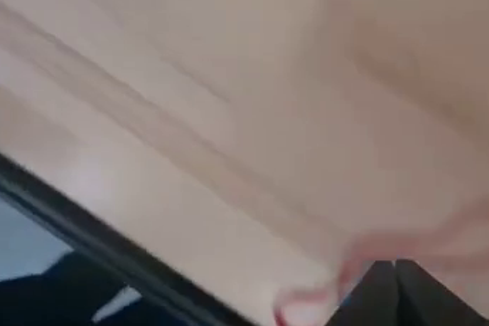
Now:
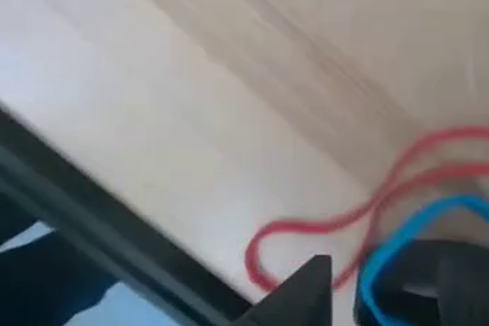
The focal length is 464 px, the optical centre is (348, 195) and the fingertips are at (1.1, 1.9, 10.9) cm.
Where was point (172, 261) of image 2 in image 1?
[228, 317]
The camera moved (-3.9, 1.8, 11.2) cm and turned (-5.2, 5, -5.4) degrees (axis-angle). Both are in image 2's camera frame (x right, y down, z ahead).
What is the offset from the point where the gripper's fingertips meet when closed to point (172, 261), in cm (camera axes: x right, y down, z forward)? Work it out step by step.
Same point in image 1: (228, 317)
Lens distortion: small
Without the rotation = (228, 317) rotated by (5.2, -5, 5.4) degrees = (177, 262)
Parallax in x = 177 − 172 = 5 px, too small to triangulate
Depth by eye ≈ 17.2 cm
Right of the camera = (x − centre x) × depth / focal length = (172 − 348) × 17.2 / 464 = -6.5 cm
Down from the camera = (y − centre y) × depth / focal length = (261 − 195) × 17.2 / 464 = 2.4 cm
From the fingertips = (right, down, depth) − fingertips = (-6.5, 2.4, 17.2) − (1.1, 1.9, 10.9) = (-7.6, 0.5, 6.3) cm
If I closed now, would that point be between the fingertips? no
